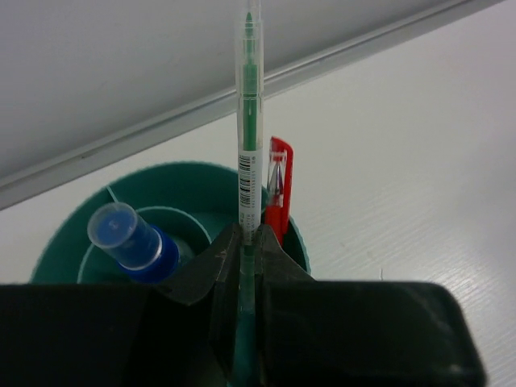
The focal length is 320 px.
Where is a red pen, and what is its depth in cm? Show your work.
Pixel: (280, 152)
Opposite edges: (267, 190), (291, 192)
Size in pixels = √((291 - 267)² + (192 - 190)²) = 24 px
Actual size ≈ 1.2 cm
Distance = focal length × actual size / size in pixels = 320 × 1.2 / 24 = 16.0 cm
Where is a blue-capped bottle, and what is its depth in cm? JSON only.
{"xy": [149, 255], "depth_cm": 11.8}
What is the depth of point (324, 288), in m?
0.035
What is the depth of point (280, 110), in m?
0.334
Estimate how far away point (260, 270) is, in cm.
9.1
